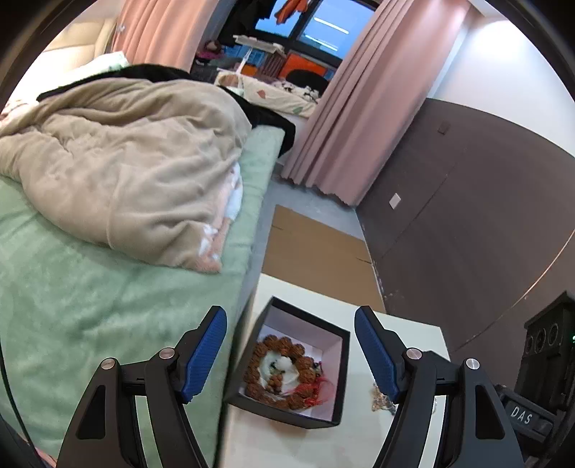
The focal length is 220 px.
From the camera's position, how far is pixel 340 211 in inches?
67.92

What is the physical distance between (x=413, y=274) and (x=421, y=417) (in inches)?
44.31

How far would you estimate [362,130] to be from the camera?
1356 mm

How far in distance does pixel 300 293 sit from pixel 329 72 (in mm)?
2404

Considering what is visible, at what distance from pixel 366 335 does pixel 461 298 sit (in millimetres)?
881

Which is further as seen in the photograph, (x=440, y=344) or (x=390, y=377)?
(x=440, y=344)

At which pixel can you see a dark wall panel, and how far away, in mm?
[467, 216], 745 mm

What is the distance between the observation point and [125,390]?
0.055m

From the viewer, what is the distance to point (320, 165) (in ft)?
5.095

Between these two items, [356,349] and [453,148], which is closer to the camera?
[356,349]

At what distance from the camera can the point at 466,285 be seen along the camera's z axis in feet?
2.196

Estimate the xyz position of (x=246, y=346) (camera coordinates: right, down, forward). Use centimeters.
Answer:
(-4.0, 9.1, 19.3)

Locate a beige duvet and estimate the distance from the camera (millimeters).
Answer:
(119, 162), 265 millimeters

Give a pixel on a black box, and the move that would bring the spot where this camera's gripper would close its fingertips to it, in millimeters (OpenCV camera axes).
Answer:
(343, 364), offset (61, 91, 87)

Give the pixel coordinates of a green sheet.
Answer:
(72, 281)

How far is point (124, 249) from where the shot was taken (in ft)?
0.721

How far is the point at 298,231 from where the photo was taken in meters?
1.293

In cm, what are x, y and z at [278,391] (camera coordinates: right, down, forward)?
(-1.1, 15.1, 20.3)

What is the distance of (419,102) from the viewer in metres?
1.148

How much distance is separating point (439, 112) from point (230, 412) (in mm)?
1755

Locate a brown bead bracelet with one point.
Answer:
[254, 367]

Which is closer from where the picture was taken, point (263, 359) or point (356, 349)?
point (263, 359)
